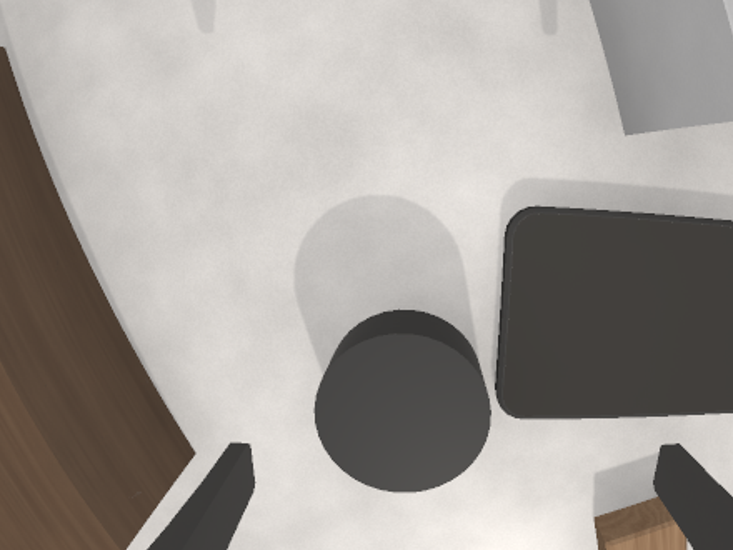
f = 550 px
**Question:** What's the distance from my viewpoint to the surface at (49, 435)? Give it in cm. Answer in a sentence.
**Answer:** The surface at (49, 435) appears at a camera distance of 14.0 centimetres.

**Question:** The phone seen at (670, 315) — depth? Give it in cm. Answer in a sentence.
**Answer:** The distance between the lens and the phone seen at (670, 315) is 17.1 centimetres.

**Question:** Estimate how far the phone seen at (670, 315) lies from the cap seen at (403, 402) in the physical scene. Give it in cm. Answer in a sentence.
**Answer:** Going straight from the cap seen at (403, 402) to the phone seen at (670, 315) covers 9.7 centimetres.

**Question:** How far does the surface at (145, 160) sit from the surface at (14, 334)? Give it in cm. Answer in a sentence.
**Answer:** The estimated distance from the surface at (145, 160) to the surface at (14, 334) is 7.7 centimetres.

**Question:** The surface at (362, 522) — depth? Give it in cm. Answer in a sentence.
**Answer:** Along the camera's viewing axis, the surface at (362, 522) is 20.6 centimetres out.

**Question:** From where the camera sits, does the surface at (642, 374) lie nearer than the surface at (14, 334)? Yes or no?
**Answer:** no

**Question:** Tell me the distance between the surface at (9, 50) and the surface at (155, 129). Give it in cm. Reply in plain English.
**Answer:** Straight-line distance, the surface at (9, 50) to the surface at (155, 129): 8.4 centimetres.

